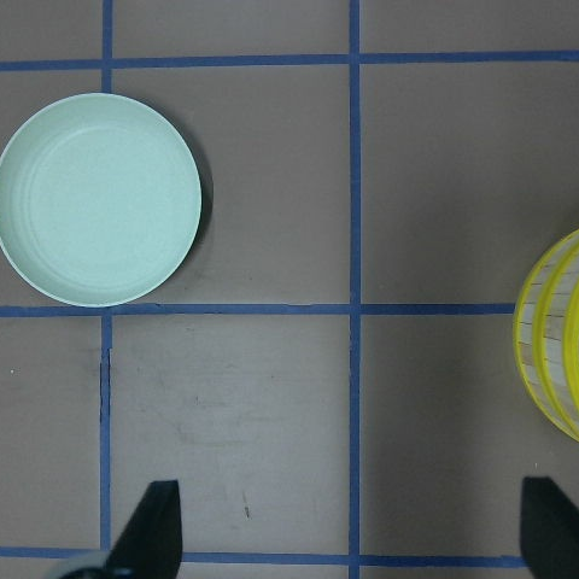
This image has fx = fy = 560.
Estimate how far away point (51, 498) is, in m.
0.55
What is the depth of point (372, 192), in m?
0.53
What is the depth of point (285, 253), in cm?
53.7
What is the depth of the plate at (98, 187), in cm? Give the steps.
True size ≈ 19.9 cm
Edges: (96, 93), (96, 305)
Size in pixels = 305 - 93 = 212 px
Depth = focal length × true size / size in pixels = 560 × 19.9 / 212 = 52.6 cm
